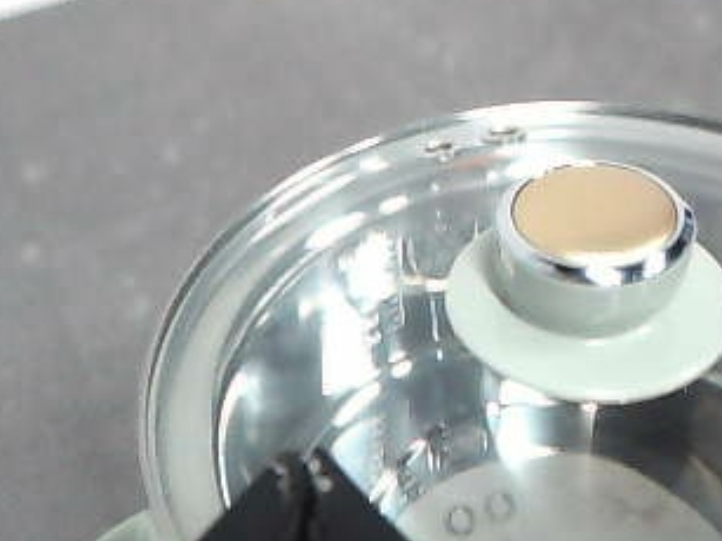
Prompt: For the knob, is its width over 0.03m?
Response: yes

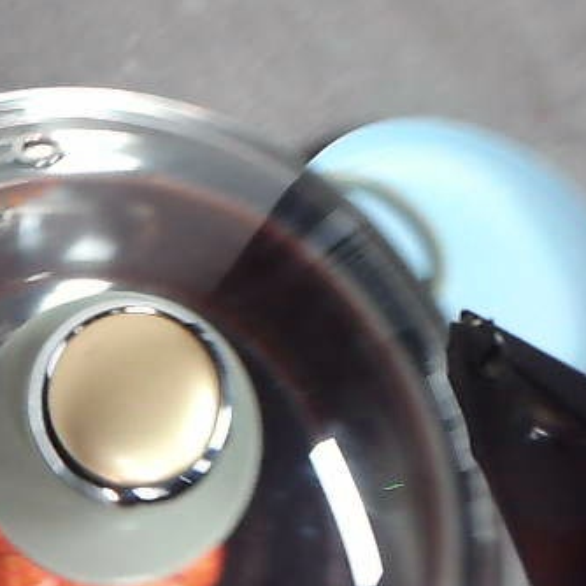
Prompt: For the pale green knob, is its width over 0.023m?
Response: yes

